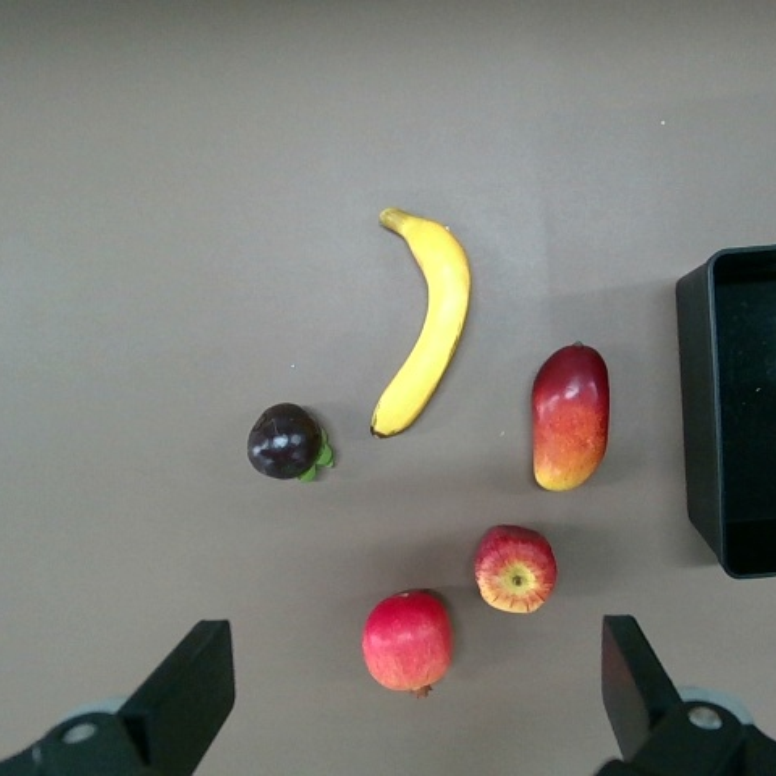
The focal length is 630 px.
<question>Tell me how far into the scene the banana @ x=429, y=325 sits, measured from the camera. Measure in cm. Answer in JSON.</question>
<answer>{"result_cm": 50.7}</answer>
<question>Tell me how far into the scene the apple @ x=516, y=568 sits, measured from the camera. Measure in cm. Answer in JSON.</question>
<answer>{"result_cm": 49.9}</answer>
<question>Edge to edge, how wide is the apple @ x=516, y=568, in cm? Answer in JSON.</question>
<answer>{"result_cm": 6.7}</answer>
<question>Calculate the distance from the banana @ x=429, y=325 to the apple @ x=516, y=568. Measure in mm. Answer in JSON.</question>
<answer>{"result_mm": 206}</answer>
